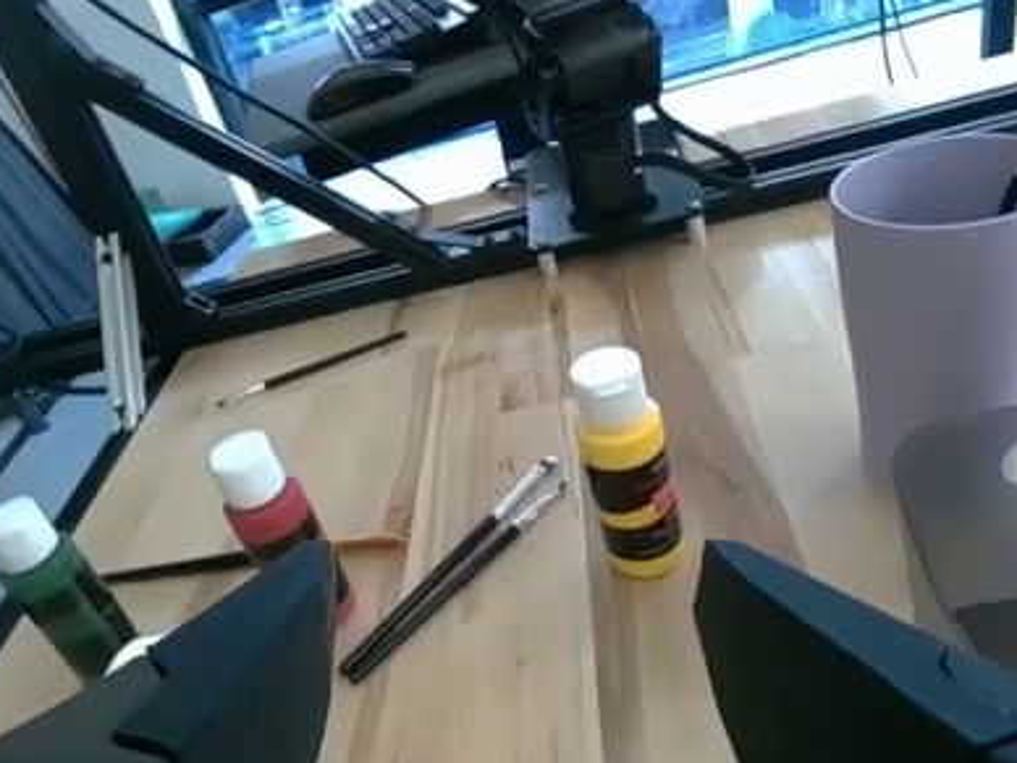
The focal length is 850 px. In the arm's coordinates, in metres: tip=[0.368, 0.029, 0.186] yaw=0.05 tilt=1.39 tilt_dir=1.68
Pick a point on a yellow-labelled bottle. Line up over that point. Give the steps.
Yellow-labelled bottle: at (622, 489)
Spot straight below the gripper: below the image
Error right in the image ≈ 0.017 m
Error up in the image ≈ 0.185 m
Image right, in the arm's axes = (cos(yaw), sin(yaw)) = (cos(0.05), sin(0.05)) = (0.999, 0.050)
Image up, in the arm's axes = (-sin(yaw), cos(yaw)) = (-0.050, 0.999)
Move = error right × image right + error up × image up = 0.017 × (0.999, 0.050) + 0.185 × (-0.050, 0.999) = (0.008, 0.186) m
Target = tip + move = (0.368, 0.029) + (0.008, 0.186) = (0.376, 0.215) m
Distance to move = √(0.008² + 0.186²) = 0.186 m
Already lined up (within 0.02 m)? 0.186 ≥ 0.02, so no
